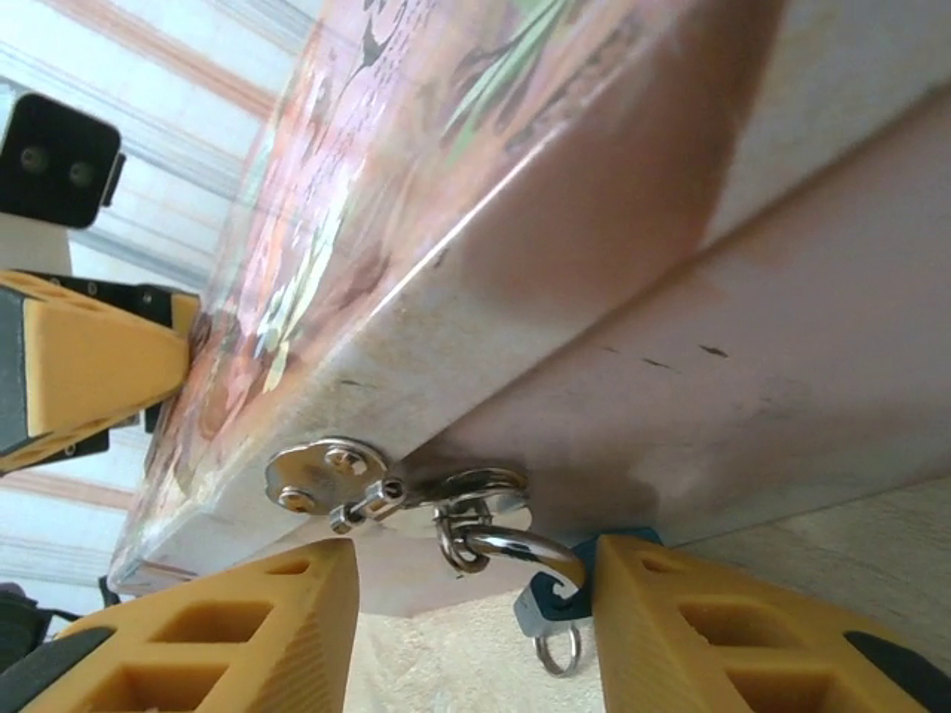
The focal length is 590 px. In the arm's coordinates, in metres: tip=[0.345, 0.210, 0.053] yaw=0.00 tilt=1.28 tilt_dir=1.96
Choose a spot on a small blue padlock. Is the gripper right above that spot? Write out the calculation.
Small blue padlock: pixel (557, 602)
Going straight down, the gripper lands at: (476, 563)
Offset right in the image ≈ 0.001 m
Offset up in the image ≈ -0.003 m
Image right, in the arm's axes = (cos(yaw), sin(yaw)) = (cos(0.00), sin(0.00)) = (1.000, 0.000)
Image up, in the arm's axes = (-sin(yaw), cos(yaw)) = (0.000, 1.000)
Move = offset right × image right + offset up × image up = 0.001 × (1.000, 0.000) + (-0.003) × (0.000, 1.000) = (0.001, -0.003) m
Goal = tip + move = (0.345, 0.210) + (0.001, -0.003) = (0.346, 0.207) m
Length of the move = √(0.001² + (-0.003)²) = 0.003 m
Lined up (within 0.02 m)? 0.003 < 0.02, so yes
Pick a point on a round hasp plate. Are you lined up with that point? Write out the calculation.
Round hasp plate: pixel (320, 473)
Going straight down, the gripper lands at: (476, 563)
Offset right in the image ≈ 0.010 m (measured parallel to the ground, though from here the point appears left of the landing spot)
Offset up in the image ≈ 0.004 m
Image right, in the arm's axes = (cos(yaw), sin(yaw)) = (cos(0.00), sin(0.00)) = (1.000, 0.000)
Image up, in the arm's axes = (-sin(yaw), cos(yaw)) = (0.000, 1.000)
Move = offset right × image right + offset up × image up = 0.010 × (1.000, 0.000) + 0.004 × (0.000, 1.000) = (0.010, 0.004) m
Goal = tip + move = (0.345, 0.210) + (0.010, 0.004) = (0.355, 0.214) m
Length of the move = √(0.010² + 0.004²) = 0.011 m
Lined up (within 0.02 m)? 0.011 < 0.02, so yes
